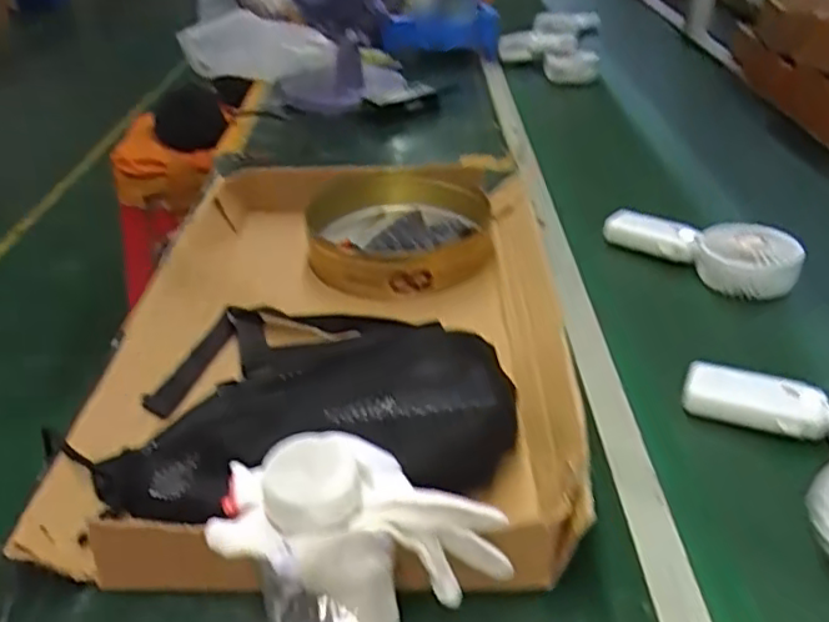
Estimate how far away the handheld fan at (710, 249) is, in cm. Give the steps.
Edges: (603, 234), (805, 260)
True size ≈ 20.9 cm
Size in the image = √((805 − 603)² + (260 − 234)²) = 204 px
Focal length ≈ 710 px
Depth = focal length × true size ÷ size in the image = 710 × 20.9 ÷ 204 = 72.7 cm
